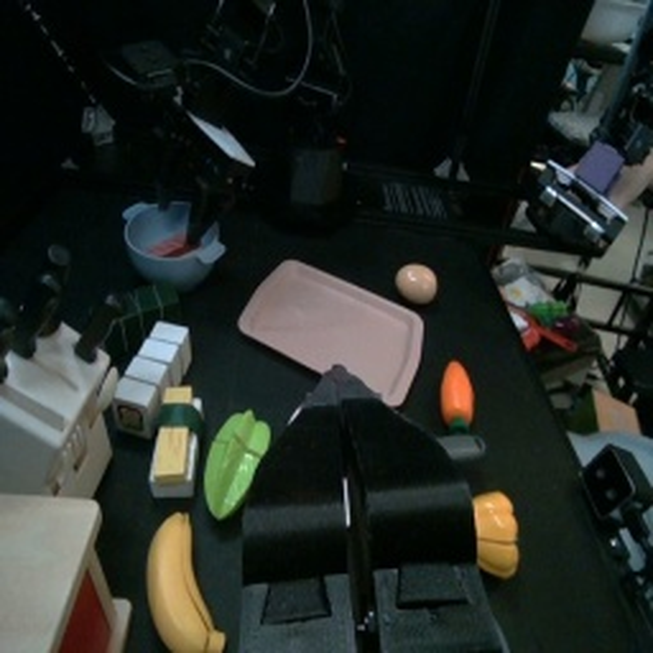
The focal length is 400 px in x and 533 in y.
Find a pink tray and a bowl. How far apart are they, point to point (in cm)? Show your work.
Pink tray: at (320, 320), depth ≈ 54.1 cm
Bowl: at (146, 225), depth ≈ 57.1 cm
Gap in the image plane ≈ 26.9 cm
Depth gap = 57.1 - 54.1 = 3.0 cm
Straight-line distance = √(gap in the image plane² + depth gap²) = √(26.9² + 3.0²) = 27.1 cm
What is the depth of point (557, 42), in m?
0.757
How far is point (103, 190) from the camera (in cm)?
68.9
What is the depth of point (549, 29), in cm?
75.3
